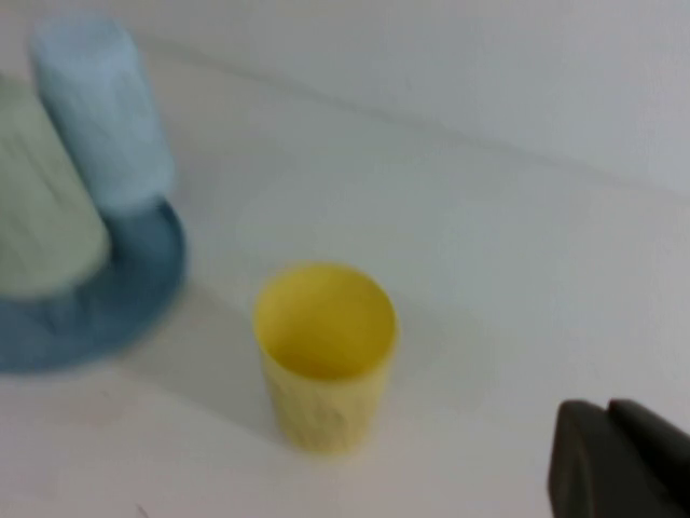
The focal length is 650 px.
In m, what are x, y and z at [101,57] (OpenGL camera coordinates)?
(-0.134, 0.120, -0.367)

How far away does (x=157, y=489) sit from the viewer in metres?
0.353

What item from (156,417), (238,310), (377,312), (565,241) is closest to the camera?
(377,312)

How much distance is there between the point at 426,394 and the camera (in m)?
0.406

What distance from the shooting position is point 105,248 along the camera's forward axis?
1.412ft

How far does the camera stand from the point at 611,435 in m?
0.100

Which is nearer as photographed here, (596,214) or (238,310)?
(238,310)

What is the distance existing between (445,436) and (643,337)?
0.548 feet

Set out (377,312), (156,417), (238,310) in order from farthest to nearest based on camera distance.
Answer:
1. (238,310)
2. (156,417)
3. (377,312)

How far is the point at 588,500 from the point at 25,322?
390 millimetres

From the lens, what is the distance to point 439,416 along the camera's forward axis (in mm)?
397

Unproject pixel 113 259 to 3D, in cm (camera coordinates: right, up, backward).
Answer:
(-15.7, 0.9, -44.9)

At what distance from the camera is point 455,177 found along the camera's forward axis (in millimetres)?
550

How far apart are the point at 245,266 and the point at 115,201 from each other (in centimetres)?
9.5

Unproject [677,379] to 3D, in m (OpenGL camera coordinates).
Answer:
(0.218, -0.069, -0.431)

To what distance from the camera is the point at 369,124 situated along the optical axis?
0.589 metres

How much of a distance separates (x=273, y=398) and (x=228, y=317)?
0.093 meters

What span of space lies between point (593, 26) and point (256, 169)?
0.939ft

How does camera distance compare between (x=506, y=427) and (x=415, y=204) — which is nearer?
(x=506, y=427)

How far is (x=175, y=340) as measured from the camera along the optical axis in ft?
1.364

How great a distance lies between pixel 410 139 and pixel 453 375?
24.5cm

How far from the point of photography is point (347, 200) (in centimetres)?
51.8

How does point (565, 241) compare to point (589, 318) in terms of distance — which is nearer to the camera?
point (589, 318)
